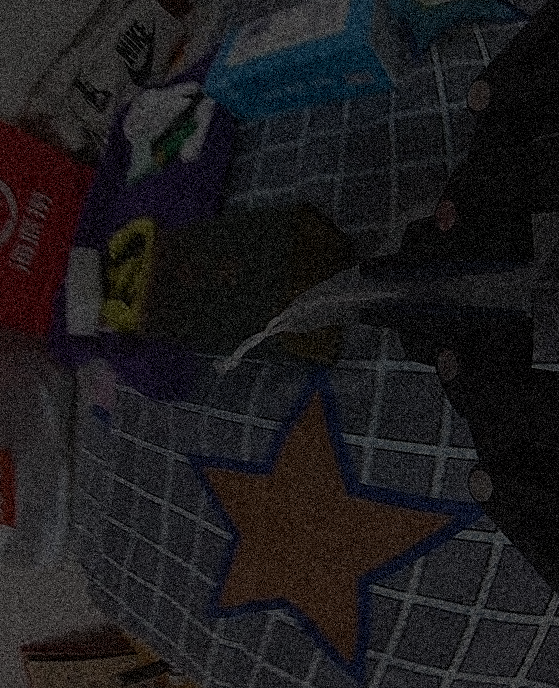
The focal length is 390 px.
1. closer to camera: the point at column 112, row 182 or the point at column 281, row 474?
The point at column 281, row 474
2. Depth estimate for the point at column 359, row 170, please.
23.9 cm
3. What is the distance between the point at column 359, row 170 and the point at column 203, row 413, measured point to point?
19.8 cm
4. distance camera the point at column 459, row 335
7.8 cm
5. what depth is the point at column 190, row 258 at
22.2 cm
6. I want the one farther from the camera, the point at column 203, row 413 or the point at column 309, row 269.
The point at column 203, row 413
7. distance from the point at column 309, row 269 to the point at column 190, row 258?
7.5 cm
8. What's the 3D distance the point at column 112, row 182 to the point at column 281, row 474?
39.3 cm
